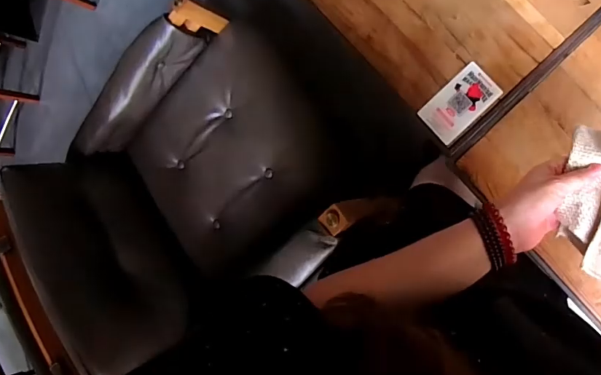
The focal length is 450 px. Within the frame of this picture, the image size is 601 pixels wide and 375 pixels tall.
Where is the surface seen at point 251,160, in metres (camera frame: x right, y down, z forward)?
(-0.122, -0.064, 1.097)

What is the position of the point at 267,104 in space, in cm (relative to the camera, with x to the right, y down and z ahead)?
(-8.5, -19.9, 109.4)

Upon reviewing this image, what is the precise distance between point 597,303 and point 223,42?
1028 millimetres

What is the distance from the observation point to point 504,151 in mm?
609

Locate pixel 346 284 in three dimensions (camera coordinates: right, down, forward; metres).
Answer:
(0.038, 0.085, 0.389)

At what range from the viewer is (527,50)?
0.594 metres

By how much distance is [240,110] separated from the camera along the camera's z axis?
1113mm

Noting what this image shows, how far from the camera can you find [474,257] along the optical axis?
36.8cm

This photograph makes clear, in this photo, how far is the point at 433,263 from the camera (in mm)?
376

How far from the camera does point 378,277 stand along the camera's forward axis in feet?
1.260

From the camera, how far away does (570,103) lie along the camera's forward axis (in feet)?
1.847

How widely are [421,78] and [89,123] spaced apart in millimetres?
923

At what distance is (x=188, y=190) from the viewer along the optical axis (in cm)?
115.5

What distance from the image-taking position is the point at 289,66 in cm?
112.1
